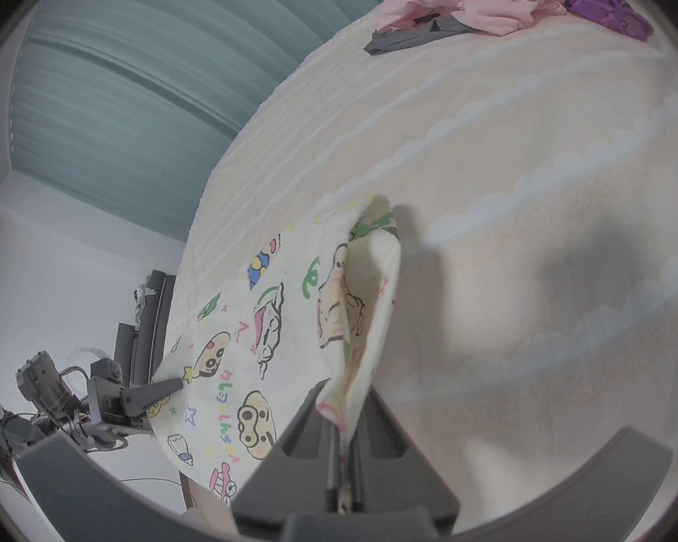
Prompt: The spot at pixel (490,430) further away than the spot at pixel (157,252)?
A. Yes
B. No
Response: B. No

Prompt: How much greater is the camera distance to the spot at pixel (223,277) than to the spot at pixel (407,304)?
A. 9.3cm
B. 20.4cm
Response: B. 20.4cm

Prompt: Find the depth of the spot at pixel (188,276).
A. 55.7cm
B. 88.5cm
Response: A. 55.7cm

